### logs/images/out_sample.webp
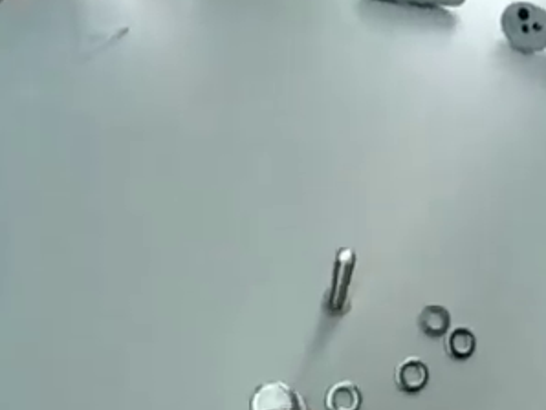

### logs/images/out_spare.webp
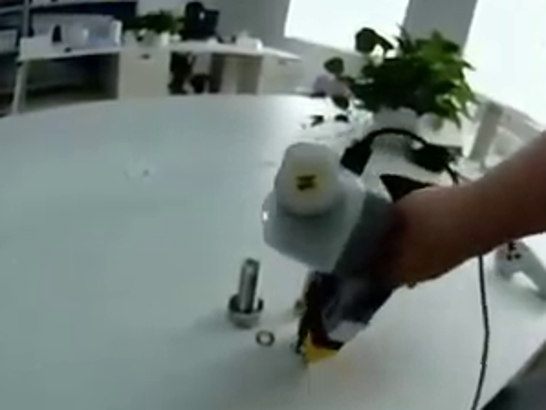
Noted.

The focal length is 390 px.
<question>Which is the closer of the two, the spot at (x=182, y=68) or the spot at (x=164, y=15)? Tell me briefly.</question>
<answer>the spot at (x=164, y=15)</answer>
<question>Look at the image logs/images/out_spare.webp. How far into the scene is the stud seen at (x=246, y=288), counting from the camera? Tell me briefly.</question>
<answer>About 35.4 centimeters.</answer>
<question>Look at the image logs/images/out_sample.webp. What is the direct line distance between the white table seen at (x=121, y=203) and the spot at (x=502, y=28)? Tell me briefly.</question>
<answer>Roughly 44.3 centimeters in a straight line.</answer>
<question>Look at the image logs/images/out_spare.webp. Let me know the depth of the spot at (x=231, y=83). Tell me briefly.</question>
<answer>Estimated at 366.0 centimeters.</answer>
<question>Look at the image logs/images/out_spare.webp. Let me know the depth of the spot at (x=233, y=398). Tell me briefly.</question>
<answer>It's 29.2 centimeters away.</answer>
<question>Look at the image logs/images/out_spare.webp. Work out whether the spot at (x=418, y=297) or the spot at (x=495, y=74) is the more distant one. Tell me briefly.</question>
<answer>The spot at (x=495, y=74) lies farther out.</answer>
